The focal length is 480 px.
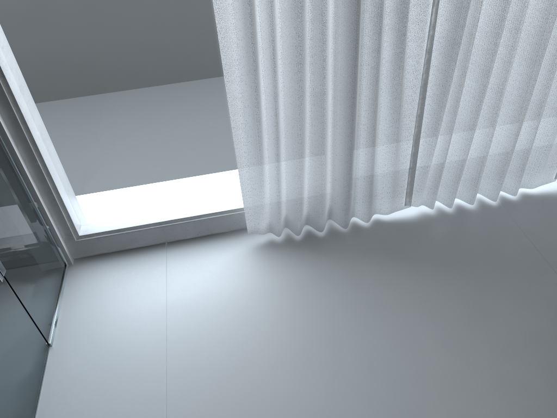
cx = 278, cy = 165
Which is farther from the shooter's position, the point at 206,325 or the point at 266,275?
the point at 266,275

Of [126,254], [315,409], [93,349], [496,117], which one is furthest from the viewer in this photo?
[126,254]

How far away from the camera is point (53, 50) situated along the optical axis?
4.45ft

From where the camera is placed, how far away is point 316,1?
1287 millimetres

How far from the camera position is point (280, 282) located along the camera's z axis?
1641mm

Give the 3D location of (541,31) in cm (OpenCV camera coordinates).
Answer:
(79, -40, 144)

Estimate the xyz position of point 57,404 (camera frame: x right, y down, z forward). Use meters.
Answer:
(-0.63, 0.67, 1.36)

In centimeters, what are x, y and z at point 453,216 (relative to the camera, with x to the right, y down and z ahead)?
(67, 19, 183)

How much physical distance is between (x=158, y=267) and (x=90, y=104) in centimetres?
62

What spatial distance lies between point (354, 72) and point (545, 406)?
3.40ft

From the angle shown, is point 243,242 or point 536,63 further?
point 243,242

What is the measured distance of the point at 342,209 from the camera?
5.74ft

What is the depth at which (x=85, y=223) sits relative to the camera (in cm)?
176

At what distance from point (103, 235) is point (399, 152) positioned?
43.2 inches

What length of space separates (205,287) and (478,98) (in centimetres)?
110

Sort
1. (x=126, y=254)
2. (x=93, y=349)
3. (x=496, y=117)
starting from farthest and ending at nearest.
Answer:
1. (x=126, y=254)
2. (x=496, y=117)
3. (x=93, y=349)

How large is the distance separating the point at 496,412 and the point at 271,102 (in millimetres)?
1045

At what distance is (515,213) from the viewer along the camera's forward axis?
5.99ft

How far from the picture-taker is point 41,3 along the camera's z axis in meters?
1.28

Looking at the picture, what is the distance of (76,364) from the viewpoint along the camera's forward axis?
1.45m

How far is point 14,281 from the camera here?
4.40 feet

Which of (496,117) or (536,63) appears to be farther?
(496,117)

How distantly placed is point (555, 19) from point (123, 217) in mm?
1557
